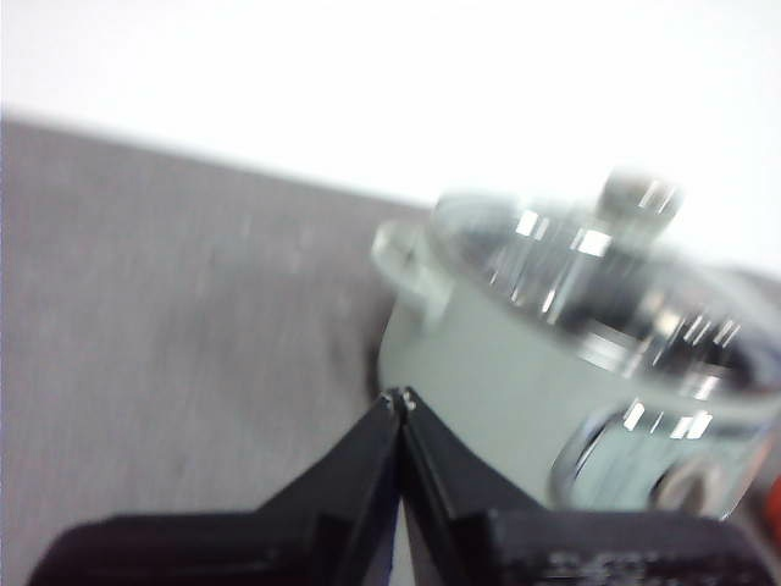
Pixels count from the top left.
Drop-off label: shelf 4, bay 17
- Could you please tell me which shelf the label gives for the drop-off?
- Shelf 4
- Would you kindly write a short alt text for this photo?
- A blurry view past dark gripper fingers of a pale cooker with a glass lid on a grey surface.
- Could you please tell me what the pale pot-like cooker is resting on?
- A grey surface
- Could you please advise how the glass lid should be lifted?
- Grip it gently by the knob on top and lift it straight up.
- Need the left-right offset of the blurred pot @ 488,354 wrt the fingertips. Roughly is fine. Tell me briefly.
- 2 in right, approximately.
